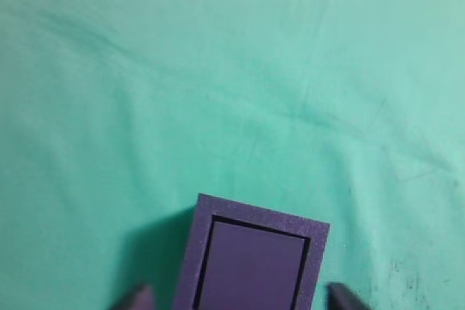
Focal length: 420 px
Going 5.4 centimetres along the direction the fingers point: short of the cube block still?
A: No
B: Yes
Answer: B
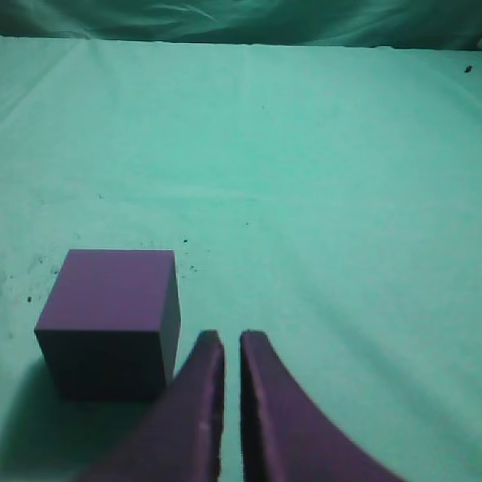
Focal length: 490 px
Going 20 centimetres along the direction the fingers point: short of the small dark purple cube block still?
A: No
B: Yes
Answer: A
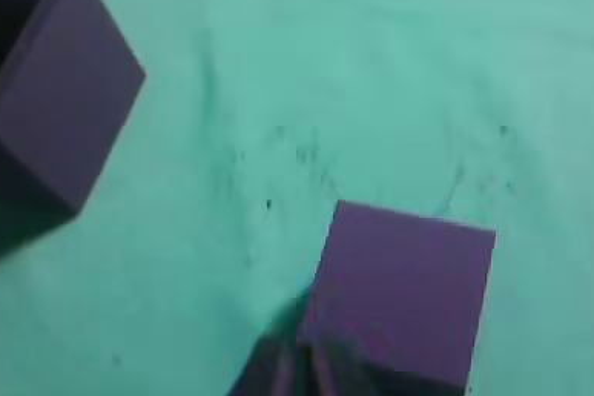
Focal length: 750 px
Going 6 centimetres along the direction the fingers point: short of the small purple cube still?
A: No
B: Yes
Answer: B
